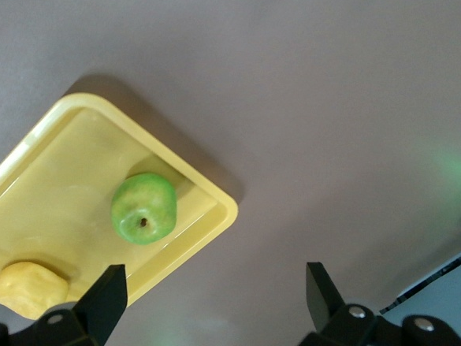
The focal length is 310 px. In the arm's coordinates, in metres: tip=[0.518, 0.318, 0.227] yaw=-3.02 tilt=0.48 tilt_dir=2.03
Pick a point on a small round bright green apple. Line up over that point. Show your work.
Small round bright green apple: pixel (144, 200)
Going straight down, the gripper lands at: (191, 105)
Error right in the picture ~ -0.061 m
Error up in the picture ~ -0.081 m
Picture right, in the arm's axes = (cos(yaw), sin(yaw)) = (cos(-3.02), sin(-3.02)) = (-0.993, -0.121)
Picture up, in the arm's axes = (-sin(yaw), cos(yaw)) = (0.121, -0.993)
Move = error right * picture right + error up * picture up = -0.061 * (-0.993, -0.121) + (-0.081) * (0.121, -0.993) = (0.051, 0.088) m
Target = tip + move = (0.518, 0.318) + (0.051, 0.088) = (0.569, 0.406) m
Distance to move = sqrt(0.051**2 + 0.088**2) = 0.102 m
Lined up before moving (within 0.02 m)? 0.102 >= 0.02, so no
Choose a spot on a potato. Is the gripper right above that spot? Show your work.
Potato: pixel (25, 287)
Going straight down, the gripper lands at: (191, 105)
Error right in the picture ~ -0.233 m
Error up in the picture ~ -0.209 m
Picture right, in the arm's axes = (cos(yaw), sin(yaw)) = (cos(-3.02), sin(-3.02)) = (-0.993, -0.121)
Picture up, in the arm's axes = (-sin(yaw), cos(yaw)) = (0.121, -0.993)
Move = error right * picture right + error up * picture up = -0.233 * (-0.993, -0.121) + (-0.209) * (0.121, -0.993) = (0.206, 0.236) m
Target = tip + move = (0.518, 0.318) + (0.206, 0.236) = (0.724, 0.554) m
Distance to move = sqrt(0.206**2 + 0.236**2) = 0.313 m
Lined up (within 0.02 m)? 0.313 >= 0.02, so no
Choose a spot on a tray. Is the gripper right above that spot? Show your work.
Tray: pixel (48, 195)
Going straight down, the gripper lands at: (191, 105)
Error right in the picture ~ -0.185 m
Error up in the picture ~ -0.100 m
Picture right, in the arm's axes = (cos(yaw), sin(yaw)) = (cos(-3.02), sin(-3.02)) = (-0.993, -0.121)
Picture up, in the arm's axes = (-sin(yaw), cos(yaw)) = (0.121, -0.993)
Move = error right * picture right + error up * picture up = -0.185 * (-0.993, -0.121) + (-0.100) * (0.121, -0.993) = (0.172, 0.122) m
Target = tip + move = (0.518, 0.318) + (0.172, 0.122) = (0.690, 0.440) m
Distance to move = sqrt(0.172**2 + 0.122**2) = 0.211 m
Lined up (within 0.02 m)? 0.211 >= 0.02, so no
